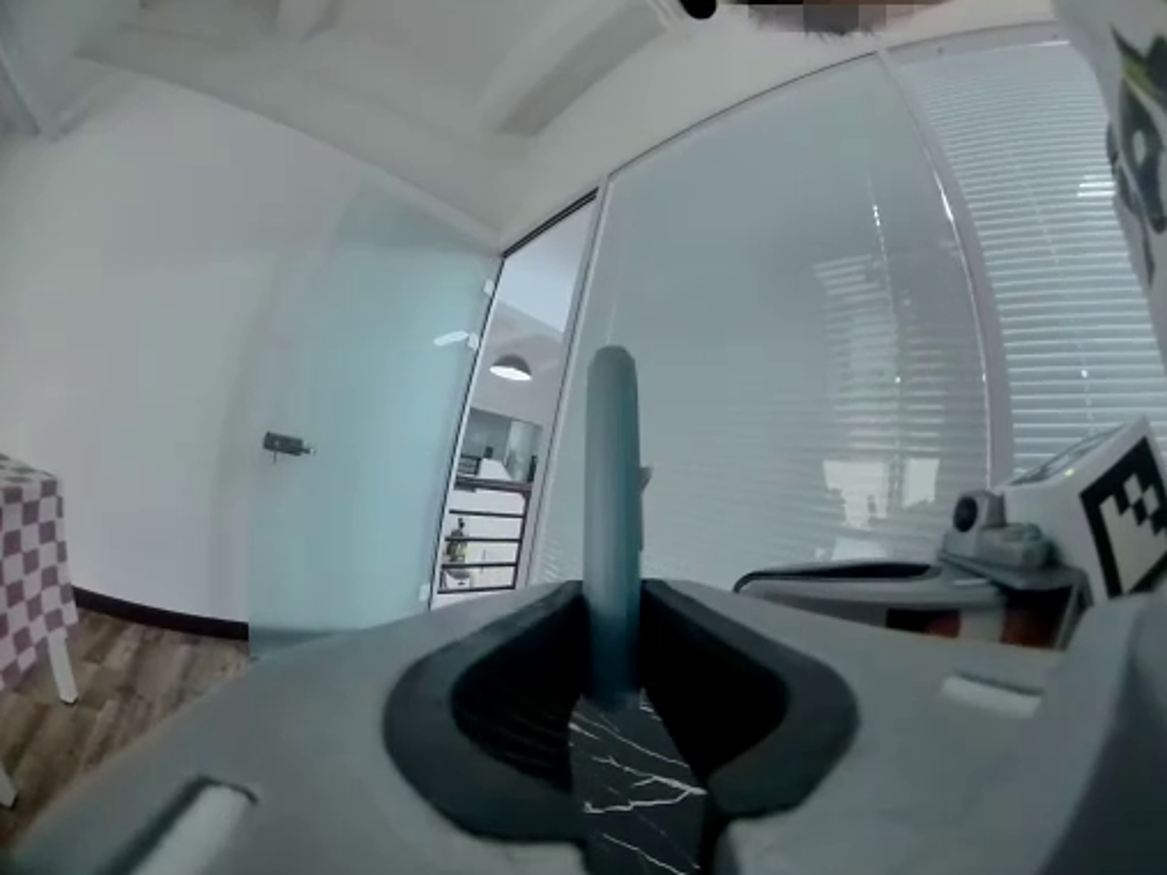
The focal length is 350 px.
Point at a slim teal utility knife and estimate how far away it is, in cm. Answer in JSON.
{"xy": [611, 491], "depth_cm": 10.7}
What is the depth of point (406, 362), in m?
1.559
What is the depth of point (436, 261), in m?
1.636
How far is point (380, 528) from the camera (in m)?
1.464
